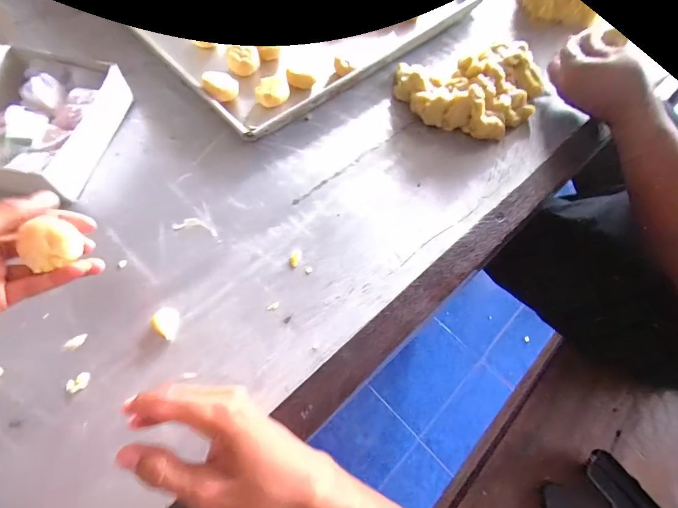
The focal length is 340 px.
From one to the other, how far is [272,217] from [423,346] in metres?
0.787

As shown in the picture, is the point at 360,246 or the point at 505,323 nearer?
the point at 360,246

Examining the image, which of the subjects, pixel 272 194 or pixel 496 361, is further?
pixel 496 361

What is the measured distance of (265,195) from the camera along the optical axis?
0.383 meters

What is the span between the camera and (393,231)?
37.5 cm

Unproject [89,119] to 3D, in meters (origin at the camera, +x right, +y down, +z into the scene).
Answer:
(-0.263, -0.142, 0.360)

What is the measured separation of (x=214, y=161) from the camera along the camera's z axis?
15.66 inches

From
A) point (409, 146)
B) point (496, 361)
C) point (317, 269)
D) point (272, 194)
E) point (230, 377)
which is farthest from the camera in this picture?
point (496, 361)

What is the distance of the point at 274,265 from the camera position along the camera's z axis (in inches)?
13.69

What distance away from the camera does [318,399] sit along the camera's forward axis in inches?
11.33

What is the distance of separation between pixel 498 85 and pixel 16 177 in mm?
584

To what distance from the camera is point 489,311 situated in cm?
107.1

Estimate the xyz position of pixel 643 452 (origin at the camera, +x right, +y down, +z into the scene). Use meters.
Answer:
(0.469, 0.306, 0.528)

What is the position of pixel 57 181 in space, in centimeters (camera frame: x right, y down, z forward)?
(-27.6, -7.1, 33.5)

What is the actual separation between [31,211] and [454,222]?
0.375 meters

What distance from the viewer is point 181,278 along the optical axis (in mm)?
336

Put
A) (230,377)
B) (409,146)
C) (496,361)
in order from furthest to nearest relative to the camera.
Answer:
1. (496,361)
2. (409,146)
3. (230,377)

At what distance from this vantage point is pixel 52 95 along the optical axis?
0.374 meters

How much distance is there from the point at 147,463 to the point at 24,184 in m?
0.366

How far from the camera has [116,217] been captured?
0.358 metres

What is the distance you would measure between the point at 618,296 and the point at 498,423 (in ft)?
0.914

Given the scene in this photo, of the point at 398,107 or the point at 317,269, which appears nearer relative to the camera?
the point at 317,269

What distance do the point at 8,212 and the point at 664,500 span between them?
2.669 ft
